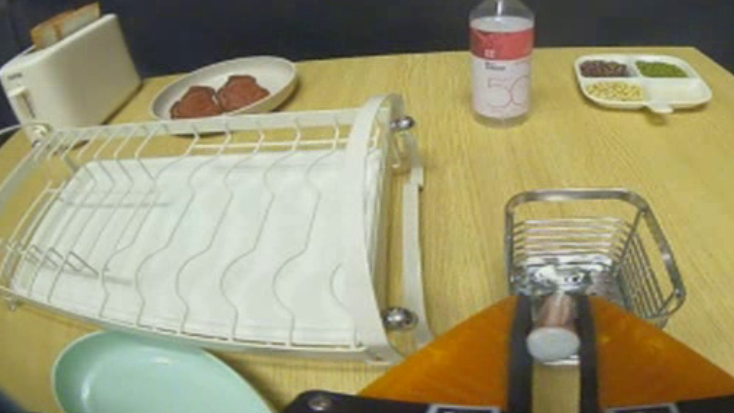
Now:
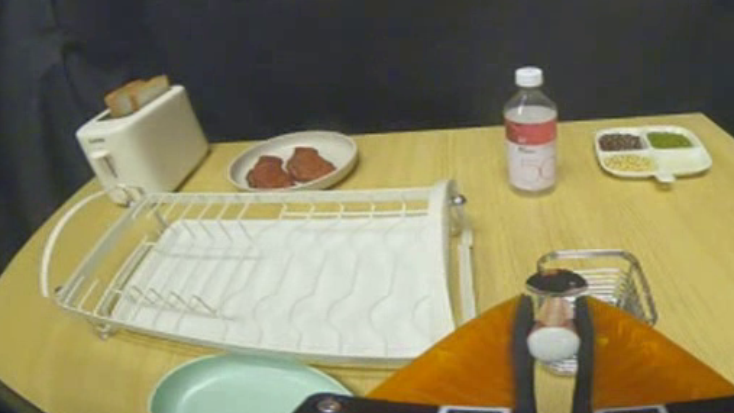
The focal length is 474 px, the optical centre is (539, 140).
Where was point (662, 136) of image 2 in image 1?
[652, 66]
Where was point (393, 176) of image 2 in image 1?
[335, 103]
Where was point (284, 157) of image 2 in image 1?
[216, 86]
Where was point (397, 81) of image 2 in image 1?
[354, 6]
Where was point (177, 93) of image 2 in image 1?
[107, 22]
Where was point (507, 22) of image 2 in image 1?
out of view
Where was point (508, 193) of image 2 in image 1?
[471, 122]
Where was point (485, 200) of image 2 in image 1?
[442, 130]
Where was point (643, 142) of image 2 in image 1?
[631, 70]
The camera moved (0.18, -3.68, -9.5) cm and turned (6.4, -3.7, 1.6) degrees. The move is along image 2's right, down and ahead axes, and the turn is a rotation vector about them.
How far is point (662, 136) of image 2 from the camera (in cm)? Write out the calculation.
Match in image 1: (652, 66)
Lens distortion: too large to triangulate
Depth by eye ~ 72.0 cm
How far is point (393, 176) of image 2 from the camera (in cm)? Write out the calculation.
Match in image 1: (335, 103)
Lens distortion: too large to triangulate
Depth by eye ~ 64.8 cm
